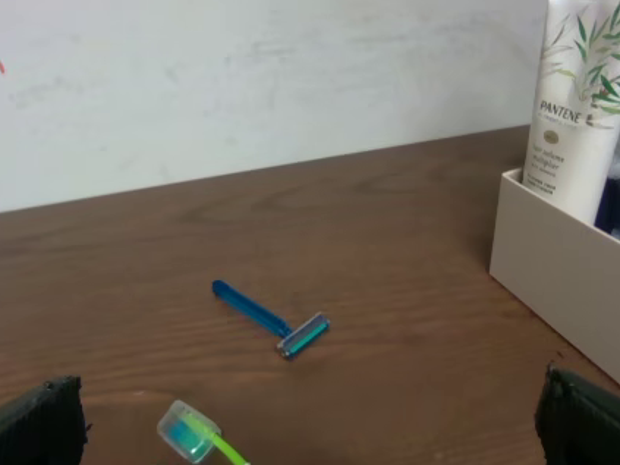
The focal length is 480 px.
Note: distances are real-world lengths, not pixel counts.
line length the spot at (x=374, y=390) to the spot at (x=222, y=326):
13.0 centimetres
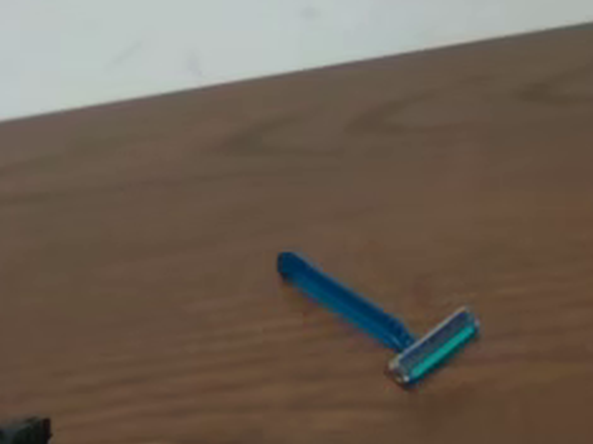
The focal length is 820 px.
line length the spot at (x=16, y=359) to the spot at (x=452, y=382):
20.1 centimetres
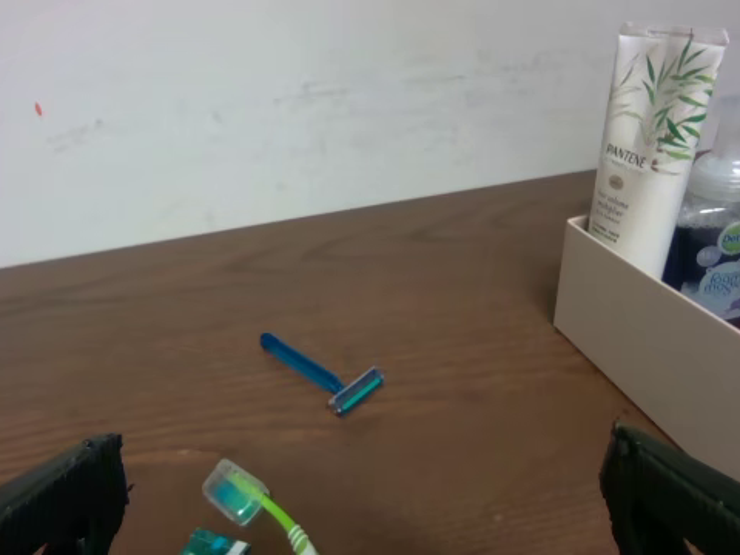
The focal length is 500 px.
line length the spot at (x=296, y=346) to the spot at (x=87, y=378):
16.6 centimetres
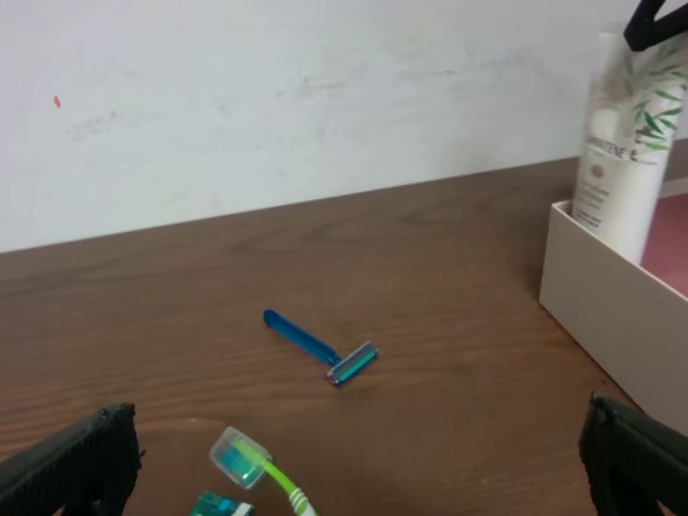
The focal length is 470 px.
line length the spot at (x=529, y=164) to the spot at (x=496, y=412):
44.9 centimetres
